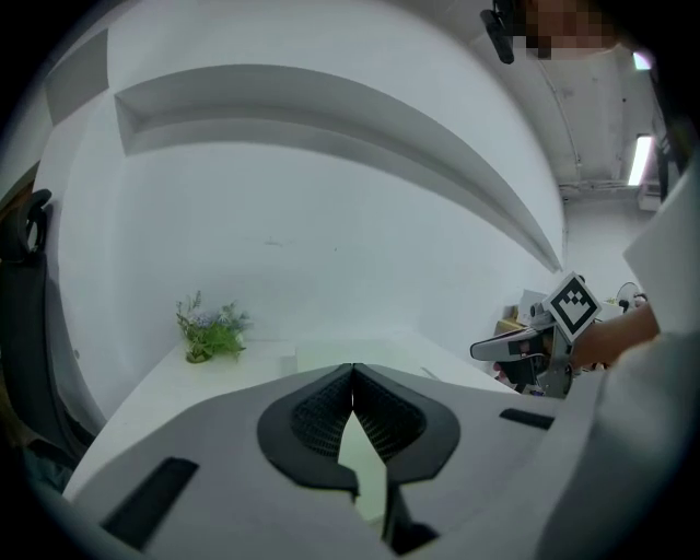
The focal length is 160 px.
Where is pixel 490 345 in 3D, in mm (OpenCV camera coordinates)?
(187, 88, 173)

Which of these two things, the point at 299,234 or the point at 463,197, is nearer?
the point at 299,234

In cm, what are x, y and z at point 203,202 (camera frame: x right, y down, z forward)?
(-39.3, -20.6, 33.3)

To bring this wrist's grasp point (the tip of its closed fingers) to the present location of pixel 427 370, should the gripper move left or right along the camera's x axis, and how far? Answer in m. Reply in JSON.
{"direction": "right", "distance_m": 0.195}

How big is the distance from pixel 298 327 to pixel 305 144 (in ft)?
1.799

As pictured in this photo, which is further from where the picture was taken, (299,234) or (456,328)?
(456,328)

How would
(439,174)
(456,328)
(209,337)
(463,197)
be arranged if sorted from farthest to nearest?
(456,328) > (463,197) > (439,174) > (209,337)

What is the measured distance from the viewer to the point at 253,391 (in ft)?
0.218

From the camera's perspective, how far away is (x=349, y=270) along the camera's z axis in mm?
501

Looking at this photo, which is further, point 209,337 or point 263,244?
point 263,244

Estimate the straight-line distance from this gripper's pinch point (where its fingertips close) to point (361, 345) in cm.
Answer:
40.7

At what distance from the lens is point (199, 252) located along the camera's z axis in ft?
1.141

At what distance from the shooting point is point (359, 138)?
44.9 centimetres

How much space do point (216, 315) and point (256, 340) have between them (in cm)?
14.7

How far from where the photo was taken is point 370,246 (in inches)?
20.21

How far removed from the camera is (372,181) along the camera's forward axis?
486 millimetres

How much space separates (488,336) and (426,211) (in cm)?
99.5

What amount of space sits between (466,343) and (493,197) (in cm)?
86.6

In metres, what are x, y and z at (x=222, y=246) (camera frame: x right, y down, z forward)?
(-0.338, -0.087, 0.370)

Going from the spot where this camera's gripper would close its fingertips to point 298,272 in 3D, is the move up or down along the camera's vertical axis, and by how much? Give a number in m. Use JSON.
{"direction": "up", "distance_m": 0.072}

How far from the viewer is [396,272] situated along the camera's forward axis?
56.1 centimetres

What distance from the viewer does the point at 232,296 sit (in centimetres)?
39.4

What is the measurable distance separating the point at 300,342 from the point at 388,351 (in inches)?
10.38

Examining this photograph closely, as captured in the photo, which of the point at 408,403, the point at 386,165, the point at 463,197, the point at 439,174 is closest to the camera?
the point at 408,403

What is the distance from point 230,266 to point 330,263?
280 millimetres

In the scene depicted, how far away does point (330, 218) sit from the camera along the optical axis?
46.0 cm

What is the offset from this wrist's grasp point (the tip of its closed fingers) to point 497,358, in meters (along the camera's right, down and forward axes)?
(0.186, 0.051, 0.053)
